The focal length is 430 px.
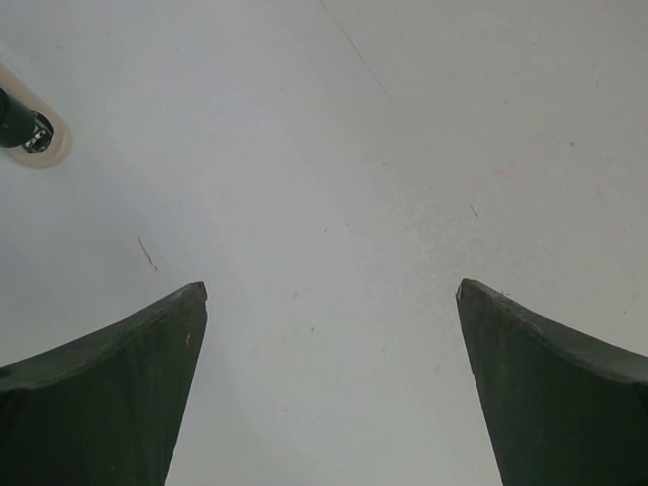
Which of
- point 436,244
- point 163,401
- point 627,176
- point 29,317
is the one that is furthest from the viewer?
point 627,176

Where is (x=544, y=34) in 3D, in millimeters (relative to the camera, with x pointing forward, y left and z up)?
(344, -179, 169)

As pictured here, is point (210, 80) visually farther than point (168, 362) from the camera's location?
Yes

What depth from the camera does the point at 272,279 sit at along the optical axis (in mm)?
305

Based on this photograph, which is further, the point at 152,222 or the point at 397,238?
the point at 397,238

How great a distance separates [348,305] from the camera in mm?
315

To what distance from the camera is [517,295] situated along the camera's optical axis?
13.34 inches

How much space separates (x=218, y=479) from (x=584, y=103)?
40.5cm

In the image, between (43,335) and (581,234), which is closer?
(43,335)

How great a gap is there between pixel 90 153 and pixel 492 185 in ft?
0.947

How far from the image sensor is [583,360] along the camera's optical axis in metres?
0.080

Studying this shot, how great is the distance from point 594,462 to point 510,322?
38mm

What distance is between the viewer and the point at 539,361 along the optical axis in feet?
0.294

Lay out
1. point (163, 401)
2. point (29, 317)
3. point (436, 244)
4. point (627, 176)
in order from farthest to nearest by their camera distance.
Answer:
1. point (627, 176)
2. point (436, 244)
3. point (29, 317)
4. point (163, 401)

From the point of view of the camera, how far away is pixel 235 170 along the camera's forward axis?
301 millimetres

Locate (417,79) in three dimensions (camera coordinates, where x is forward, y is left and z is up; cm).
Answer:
(32.5, -7.1, 12.4)

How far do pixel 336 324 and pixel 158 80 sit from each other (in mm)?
208

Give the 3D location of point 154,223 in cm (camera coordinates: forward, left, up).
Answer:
(29.1, 11.3, 1.3)

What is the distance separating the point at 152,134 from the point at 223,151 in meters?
0.047

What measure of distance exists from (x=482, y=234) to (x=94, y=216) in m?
0.277

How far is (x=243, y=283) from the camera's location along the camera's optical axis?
302 mm

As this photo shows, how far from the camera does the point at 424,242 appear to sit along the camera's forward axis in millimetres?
325

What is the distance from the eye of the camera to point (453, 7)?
0.330 metres
